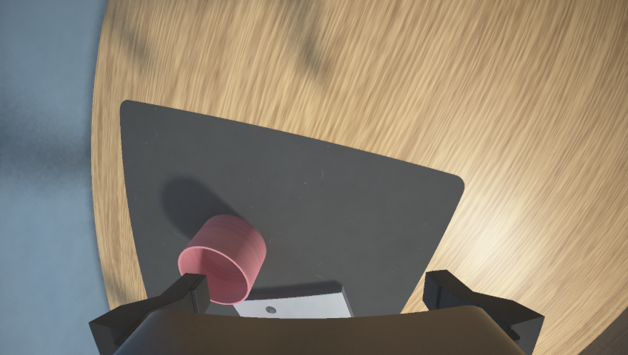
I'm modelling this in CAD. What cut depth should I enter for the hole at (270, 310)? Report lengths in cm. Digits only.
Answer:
0.8
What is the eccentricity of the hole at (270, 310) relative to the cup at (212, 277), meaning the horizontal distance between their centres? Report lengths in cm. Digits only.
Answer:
8.5
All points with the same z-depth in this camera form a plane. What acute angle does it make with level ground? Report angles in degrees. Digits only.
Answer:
26
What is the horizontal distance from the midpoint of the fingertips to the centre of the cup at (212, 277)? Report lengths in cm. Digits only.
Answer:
12.2
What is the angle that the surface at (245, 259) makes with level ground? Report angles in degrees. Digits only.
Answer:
90
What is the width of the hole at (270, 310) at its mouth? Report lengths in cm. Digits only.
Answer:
1.2
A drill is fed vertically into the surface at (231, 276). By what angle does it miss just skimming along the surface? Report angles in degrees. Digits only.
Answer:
1
